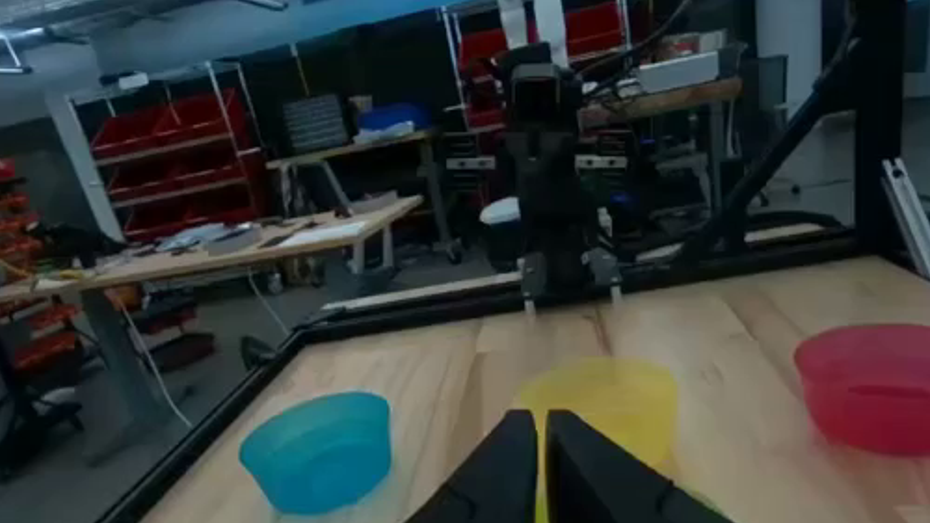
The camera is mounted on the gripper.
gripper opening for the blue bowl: 4.1 inches
